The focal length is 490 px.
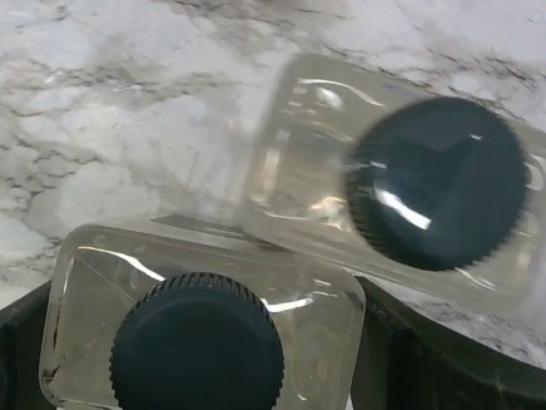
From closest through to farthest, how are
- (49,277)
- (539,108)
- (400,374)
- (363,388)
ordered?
(400,374) < (363,388) < (49,277) < (539,108)

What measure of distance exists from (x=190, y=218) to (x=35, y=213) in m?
0.086

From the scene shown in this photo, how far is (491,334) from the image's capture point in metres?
0.292

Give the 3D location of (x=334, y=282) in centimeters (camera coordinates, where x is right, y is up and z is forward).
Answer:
(1.4, -1.8, 11.4)

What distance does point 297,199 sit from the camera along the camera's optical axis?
4.49 inches

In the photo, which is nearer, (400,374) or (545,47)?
(400,374)

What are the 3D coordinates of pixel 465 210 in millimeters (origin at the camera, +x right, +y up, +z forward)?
(38, -1, 101)

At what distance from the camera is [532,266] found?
121mm

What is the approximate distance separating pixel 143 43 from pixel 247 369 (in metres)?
0.226

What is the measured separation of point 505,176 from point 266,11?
0.207m

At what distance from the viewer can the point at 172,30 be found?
0.270 m

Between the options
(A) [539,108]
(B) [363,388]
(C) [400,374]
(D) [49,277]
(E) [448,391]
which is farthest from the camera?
(A) [539,108]

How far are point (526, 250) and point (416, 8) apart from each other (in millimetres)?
206

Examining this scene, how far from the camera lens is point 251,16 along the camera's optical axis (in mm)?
274

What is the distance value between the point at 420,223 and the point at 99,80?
8.61 inches

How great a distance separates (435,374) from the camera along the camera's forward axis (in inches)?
3.28

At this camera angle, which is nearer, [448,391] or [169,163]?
[448,391]

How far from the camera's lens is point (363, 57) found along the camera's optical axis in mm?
282

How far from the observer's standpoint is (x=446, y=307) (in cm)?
28.9

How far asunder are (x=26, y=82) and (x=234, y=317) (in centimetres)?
23.3

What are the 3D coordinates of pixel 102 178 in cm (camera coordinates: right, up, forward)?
(-9.5, 1.5, 26.6)

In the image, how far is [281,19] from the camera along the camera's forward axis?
276mm

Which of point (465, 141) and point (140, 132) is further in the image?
point (140, 132)
